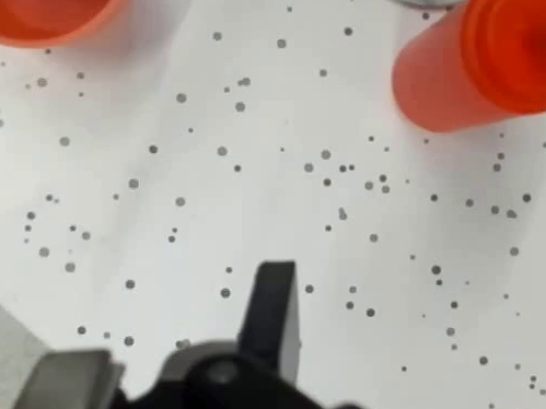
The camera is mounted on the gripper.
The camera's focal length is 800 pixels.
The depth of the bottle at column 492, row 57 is 179 mm.
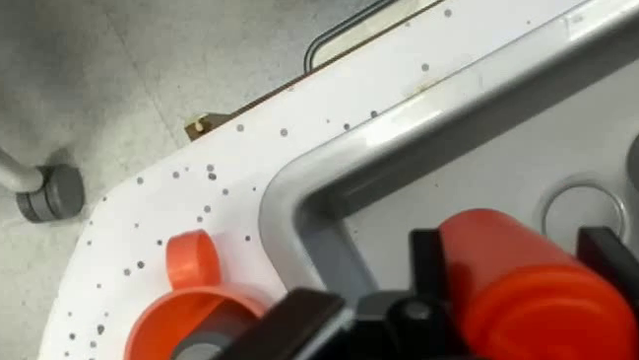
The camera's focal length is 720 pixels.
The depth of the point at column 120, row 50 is 881 mm.
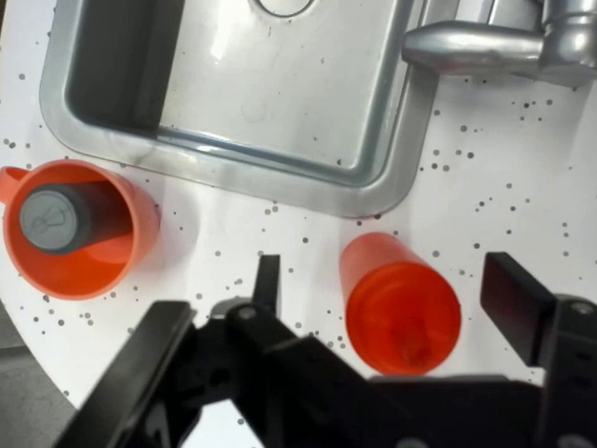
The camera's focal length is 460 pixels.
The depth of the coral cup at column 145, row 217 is 201 mm.
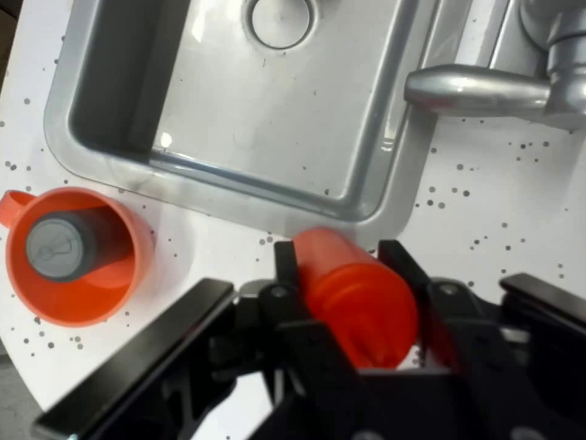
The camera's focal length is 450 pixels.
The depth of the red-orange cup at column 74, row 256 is 162 mm.
